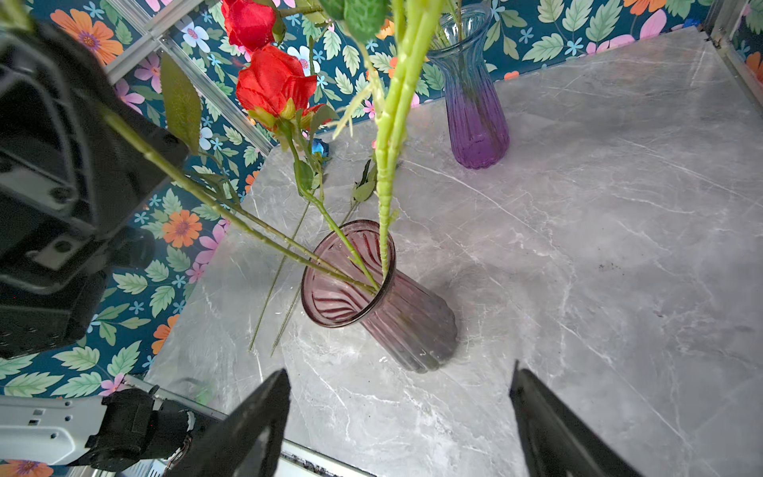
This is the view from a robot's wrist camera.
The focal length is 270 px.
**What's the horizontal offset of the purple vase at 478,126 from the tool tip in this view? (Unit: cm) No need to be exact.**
right by 14 cm

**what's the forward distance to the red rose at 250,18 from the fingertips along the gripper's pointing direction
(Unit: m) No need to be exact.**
0.27 m

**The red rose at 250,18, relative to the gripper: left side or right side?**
left

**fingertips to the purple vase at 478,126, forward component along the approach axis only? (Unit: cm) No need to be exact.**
41 cm

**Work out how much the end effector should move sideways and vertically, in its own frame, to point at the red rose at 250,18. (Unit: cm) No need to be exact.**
left by 15 cm; up by 14 cm

